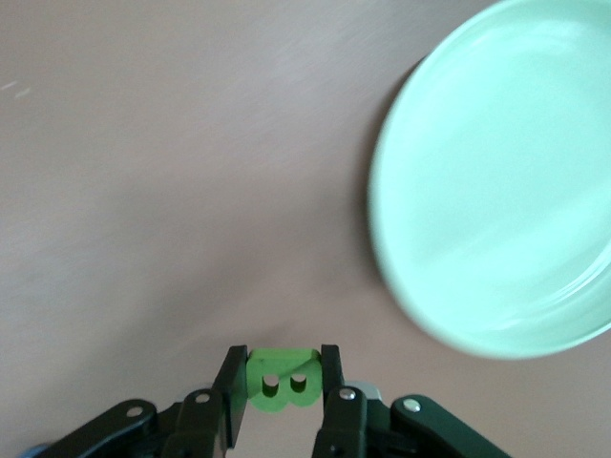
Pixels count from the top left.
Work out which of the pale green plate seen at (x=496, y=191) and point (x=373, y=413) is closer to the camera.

point (x=373, y=413)

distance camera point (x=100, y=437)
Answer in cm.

9.7

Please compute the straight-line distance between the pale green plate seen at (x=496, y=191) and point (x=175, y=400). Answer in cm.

23.1

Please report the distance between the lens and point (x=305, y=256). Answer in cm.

21.5

